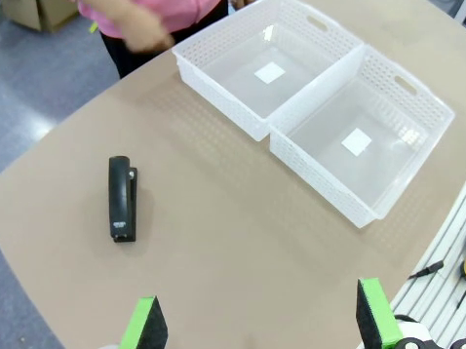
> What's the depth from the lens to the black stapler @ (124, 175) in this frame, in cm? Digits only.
47.9
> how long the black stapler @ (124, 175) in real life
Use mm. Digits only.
120
